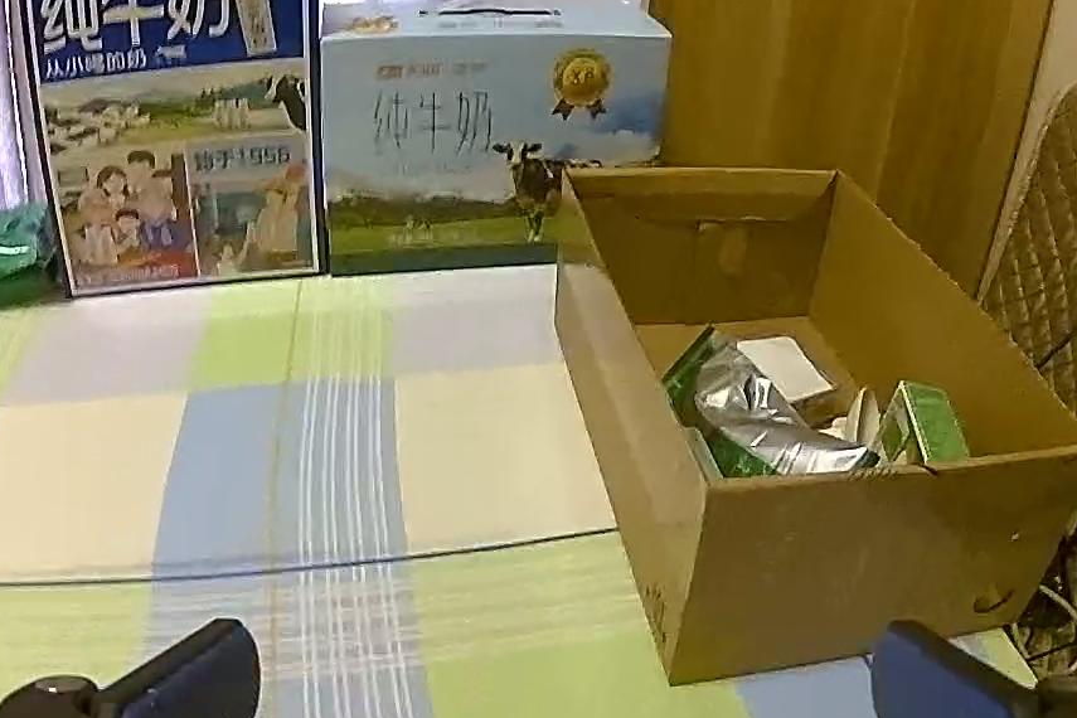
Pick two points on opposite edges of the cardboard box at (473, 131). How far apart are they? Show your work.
True size ≈ 26.0 cm
Endpoints: (326, 140), (660, 120)
Size in pixels = √((660 − 326)² + (140 − 120)²) = 335 px
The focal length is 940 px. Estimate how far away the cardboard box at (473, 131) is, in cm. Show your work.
Depth = focal length × true size ÷ size in pixels = 940 × 26.0 ÷ 335 = 73.0 cm
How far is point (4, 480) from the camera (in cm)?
51.4
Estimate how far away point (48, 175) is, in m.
0.622
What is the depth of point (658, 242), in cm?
66.2
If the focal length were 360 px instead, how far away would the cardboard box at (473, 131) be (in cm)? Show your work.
Depth = focal length × true size ÷ size in pixels = 360 × 26.0 ÷ 335 = 27.9 cm
